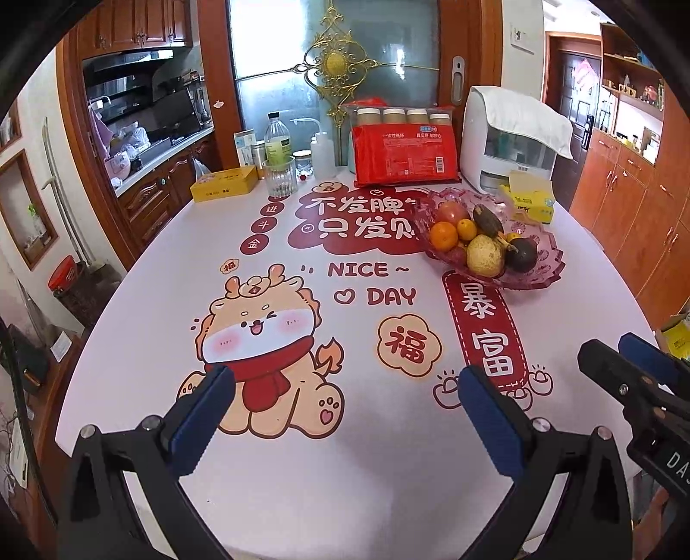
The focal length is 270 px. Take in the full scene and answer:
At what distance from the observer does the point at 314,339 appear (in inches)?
12.88

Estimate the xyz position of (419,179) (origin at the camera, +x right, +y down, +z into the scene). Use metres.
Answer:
(0.193, -0.285, 0.607)

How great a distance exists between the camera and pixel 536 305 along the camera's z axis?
0.343 m

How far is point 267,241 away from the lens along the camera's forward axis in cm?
48.1

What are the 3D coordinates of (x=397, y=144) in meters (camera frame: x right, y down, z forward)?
(0.130, -0.353, 0.552)

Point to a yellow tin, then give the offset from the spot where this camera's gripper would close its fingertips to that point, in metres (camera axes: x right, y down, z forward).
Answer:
[224,183], offset (-0.319, -0.329, 0.492)

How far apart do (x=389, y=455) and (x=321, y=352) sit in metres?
0.146

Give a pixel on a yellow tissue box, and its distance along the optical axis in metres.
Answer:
[529,198], 0.488 metres

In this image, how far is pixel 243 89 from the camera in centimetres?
58.5

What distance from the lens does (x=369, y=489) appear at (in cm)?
20.1

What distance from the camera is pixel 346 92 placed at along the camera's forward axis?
1.967 ft

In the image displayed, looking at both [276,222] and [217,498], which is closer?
[217,498]

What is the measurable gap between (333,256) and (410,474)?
0.340 metres

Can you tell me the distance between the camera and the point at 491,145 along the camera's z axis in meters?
0.495

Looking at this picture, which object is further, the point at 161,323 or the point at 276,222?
the point at 276,222

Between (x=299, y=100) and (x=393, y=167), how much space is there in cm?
36.7

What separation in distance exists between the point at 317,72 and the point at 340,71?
0.066 meters

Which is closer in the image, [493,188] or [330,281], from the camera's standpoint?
[330,281]

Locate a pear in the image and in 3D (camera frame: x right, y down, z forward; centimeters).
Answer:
(485, 256), at (20.6, -5.1, 34.4)

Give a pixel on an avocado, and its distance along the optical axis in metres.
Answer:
[521,253], 0.336 metres

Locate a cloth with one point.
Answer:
(526, 115)

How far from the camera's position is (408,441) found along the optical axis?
234 mm

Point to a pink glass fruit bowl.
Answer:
(538, 275)
